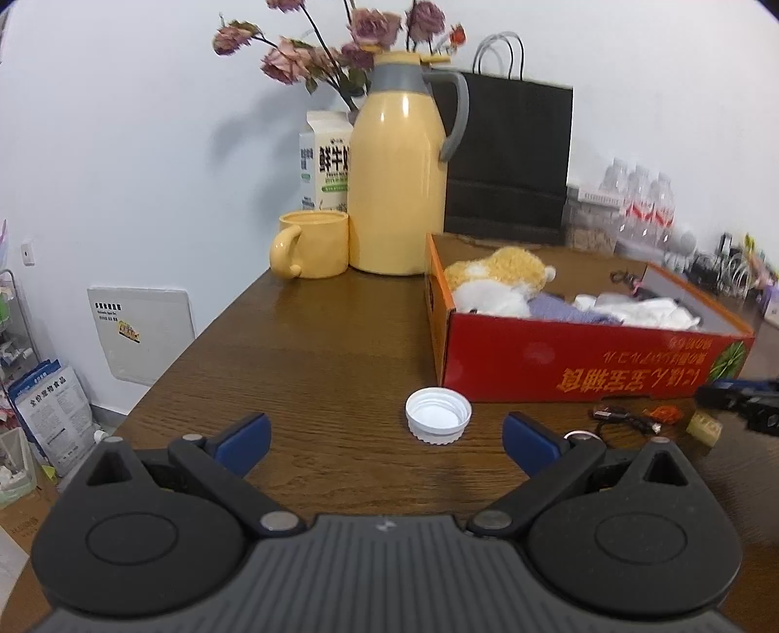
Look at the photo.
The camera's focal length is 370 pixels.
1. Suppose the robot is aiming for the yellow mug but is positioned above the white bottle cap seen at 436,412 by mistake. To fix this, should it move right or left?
left
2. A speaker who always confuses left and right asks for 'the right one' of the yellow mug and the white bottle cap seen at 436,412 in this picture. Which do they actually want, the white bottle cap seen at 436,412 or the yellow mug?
the yellow mug
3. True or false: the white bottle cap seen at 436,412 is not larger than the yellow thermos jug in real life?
true
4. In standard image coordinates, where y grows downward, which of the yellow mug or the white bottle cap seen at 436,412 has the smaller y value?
the yellow mug
